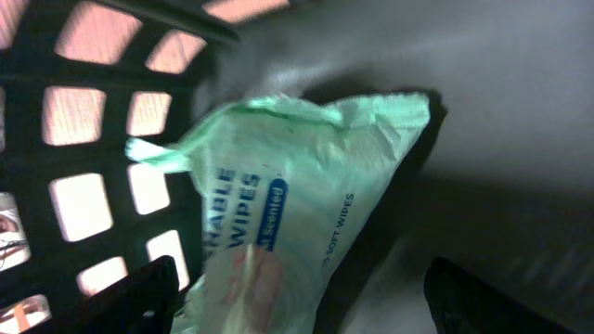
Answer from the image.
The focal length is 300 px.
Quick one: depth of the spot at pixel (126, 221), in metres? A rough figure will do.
0.10 metres or so.

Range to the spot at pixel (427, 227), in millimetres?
About 97 millimetres.

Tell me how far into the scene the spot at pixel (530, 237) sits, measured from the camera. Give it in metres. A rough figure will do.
That's 0.09 metres.

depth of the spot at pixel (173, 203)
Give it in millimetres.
Close to 120 millimetres.

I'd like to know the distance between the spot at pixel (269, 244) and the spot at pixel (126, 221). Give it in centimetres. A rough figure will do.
6 centimetres or so.

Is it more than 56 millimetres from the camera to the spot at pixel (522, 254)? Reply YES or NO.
YES

